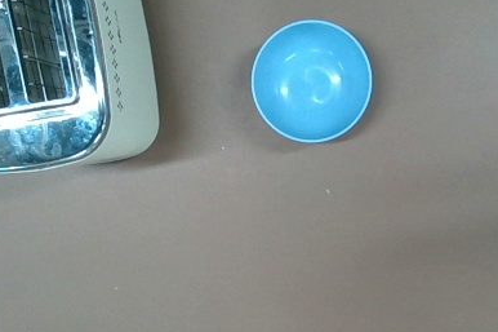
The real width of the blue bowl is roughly 14 centimeters.
